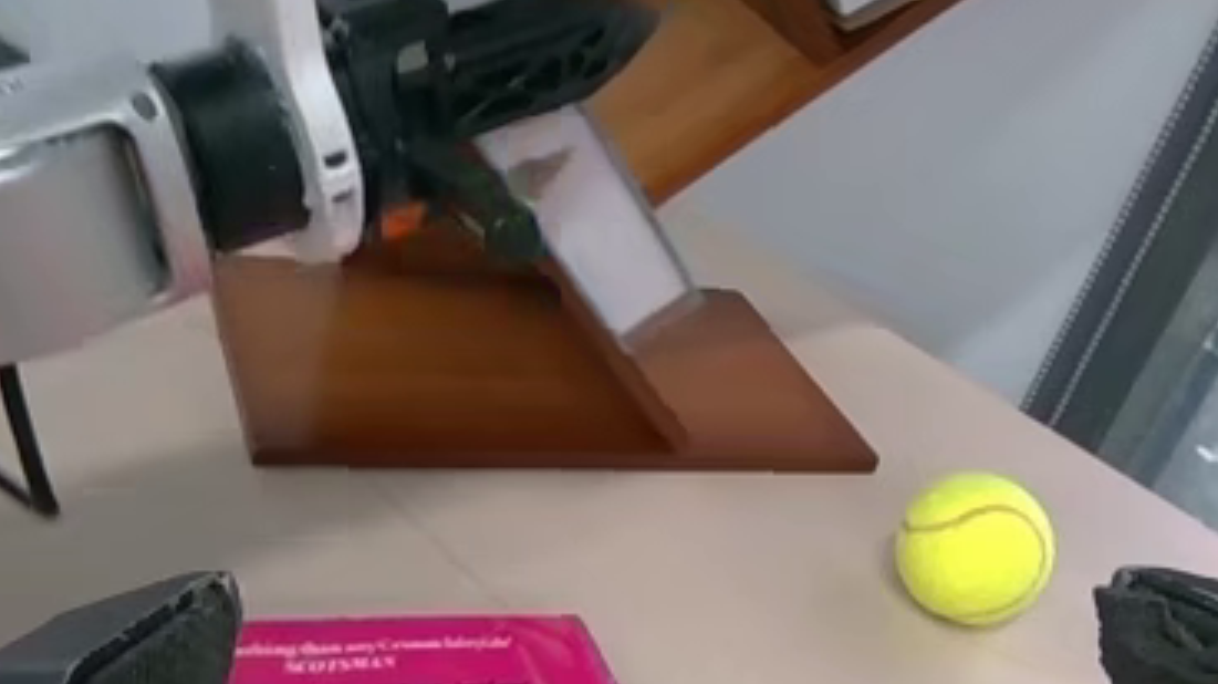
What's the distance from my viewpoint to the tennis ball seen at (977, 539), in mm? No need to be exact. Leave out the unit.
494
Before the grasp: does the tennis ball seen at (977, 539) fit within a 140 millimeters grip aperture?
Yes.
